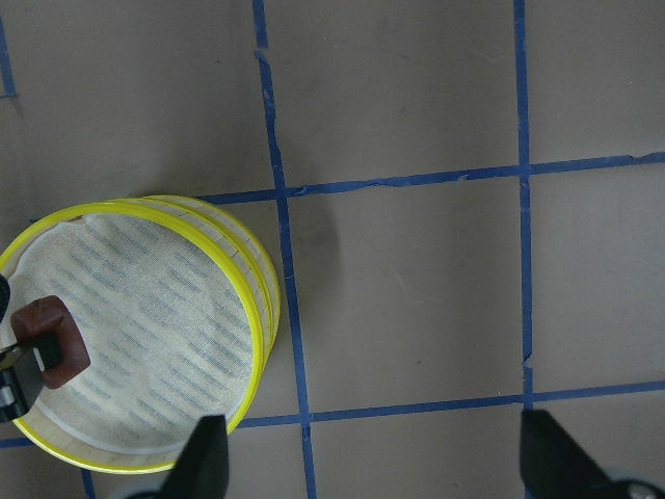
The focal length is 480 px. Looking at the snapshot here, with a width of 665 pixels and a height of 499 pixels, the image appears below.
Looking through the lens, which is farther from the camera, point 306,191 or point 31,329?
point 306,191

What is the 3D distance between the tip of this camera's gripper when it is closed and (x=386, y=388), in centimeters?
35.7

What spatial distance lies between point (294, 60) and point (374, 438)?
389mm

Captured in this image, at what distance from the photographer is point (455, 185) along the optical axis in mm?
464

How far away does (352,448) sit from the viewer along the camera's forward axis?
1.697 feet

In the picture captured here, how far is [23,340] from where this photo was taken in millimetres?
348

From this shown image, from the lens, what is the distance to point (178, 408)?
41.5 centimetres

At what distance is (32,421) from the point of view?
38.8 centimetres

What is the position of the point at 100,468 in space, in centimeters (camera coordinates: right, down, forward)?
(-18.6, 17.4, 38.2)

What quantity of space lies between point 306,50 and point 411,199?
6.66 inches

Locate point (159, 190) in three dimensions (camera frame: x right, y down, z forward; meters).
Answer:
(-0.169, -0.057, 0.468)

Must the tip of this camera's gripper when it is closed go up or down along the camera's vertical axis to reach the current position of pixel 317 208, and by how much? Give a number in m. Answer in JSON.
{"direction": "up", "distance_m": 0.098}

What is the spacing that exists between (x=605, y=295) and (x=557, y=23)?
0.265 m

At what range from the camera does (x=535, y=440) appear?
13.5 centimetres

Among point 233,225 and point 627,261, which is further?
point 627,261

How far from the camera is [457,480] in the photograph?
1.720ft

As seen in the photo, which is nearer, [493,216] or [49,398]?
[49,398]

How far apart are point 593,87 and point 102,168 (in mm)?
470

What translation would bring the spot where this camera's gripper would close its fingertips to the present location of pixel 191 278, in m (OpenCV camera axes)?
(-0.129, -0.034, 0.236)

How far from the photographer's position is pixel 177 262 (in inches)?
15.49

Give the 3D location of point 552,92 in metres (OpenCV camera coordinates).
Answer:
(0.202, -0.146, 0.449)

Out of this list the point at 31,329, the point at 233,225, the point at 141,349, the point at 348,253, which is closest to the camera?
the point at 31,329

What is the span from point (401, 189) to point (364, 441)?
269 millimetres

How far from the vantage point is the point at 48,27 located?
0.440m

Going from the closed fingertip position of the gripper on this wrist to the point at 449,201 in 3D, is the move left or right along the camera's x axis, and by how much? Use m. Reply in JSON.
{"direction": "right", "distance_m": 0.099}

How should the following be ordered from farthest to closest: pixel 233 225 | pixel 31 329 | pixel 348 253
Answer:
pixel 348 253, pixel 233 225, pixel 31 329
